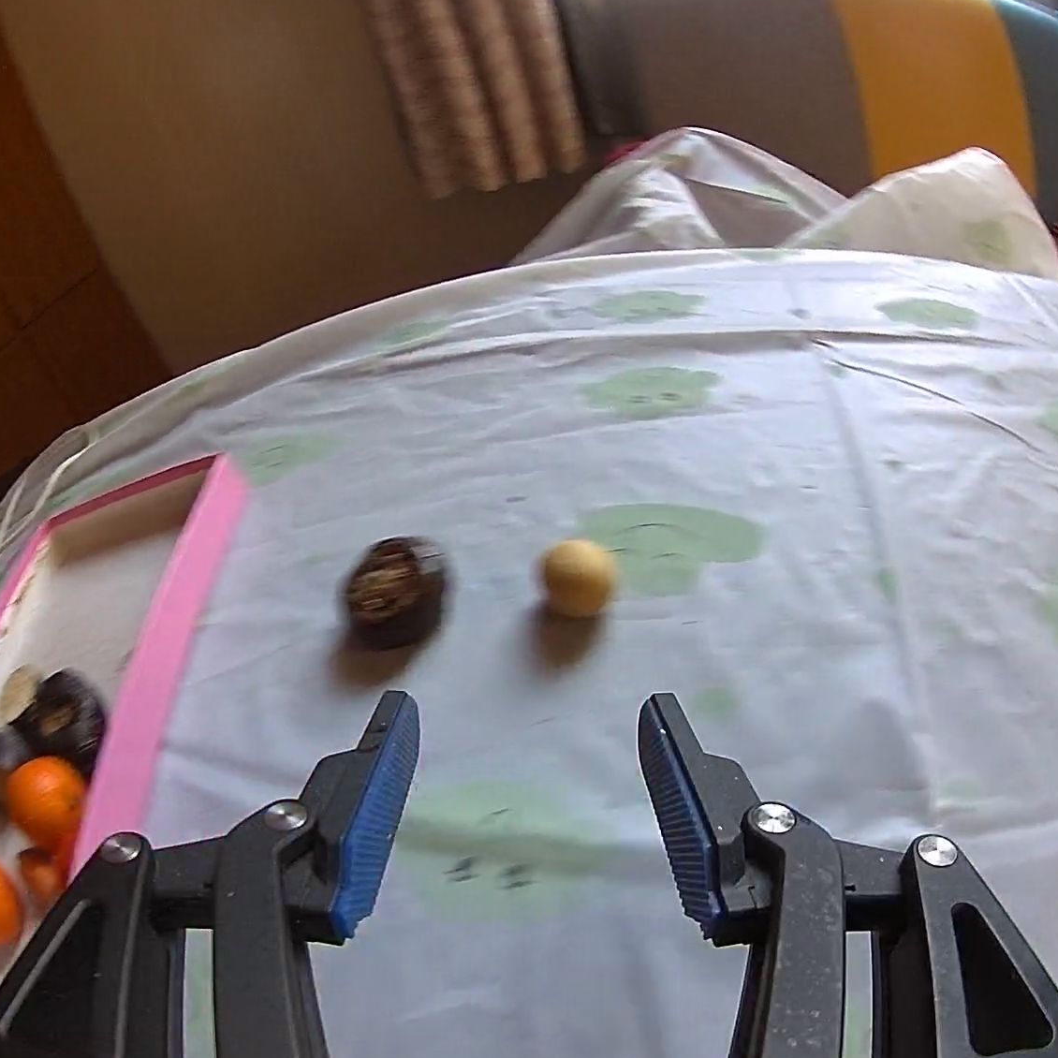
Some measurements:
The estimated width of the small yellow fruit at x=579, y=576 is 2.5 cm.
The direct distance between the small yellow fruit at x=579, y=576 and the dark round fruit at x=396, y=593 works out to 6.4 cm.
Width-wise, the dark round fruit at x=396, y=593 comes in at 3.8 cm.
